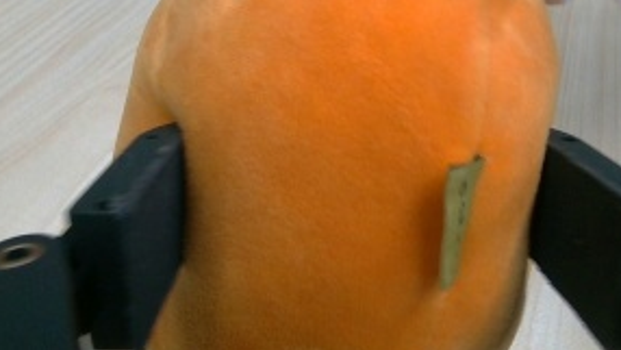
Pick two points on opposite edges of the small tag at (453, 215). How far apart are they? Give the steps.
True size ~ 2.1 cm
Edges: (438, 285), (466, 162)
Size in pixels = sqrt((466 - 438)**2 + (285 - 162)**2) = 126 px
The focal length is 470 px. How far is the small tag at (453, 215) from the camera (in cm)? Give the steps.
Distance from the camera = focal length * true size / size in pixels = 470 * 2.1 / 126 = 7.8 cm
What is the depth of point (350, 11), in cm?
7.3
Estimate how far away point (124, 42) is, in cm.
23.5
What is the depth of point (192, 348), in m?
0.084
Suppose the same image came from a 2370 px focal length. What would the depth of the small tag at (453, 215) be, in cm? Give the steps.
Distance from the camera = focal length * true size / size in pixels = 2370 * 2.1 / 126 = 39.5 cm
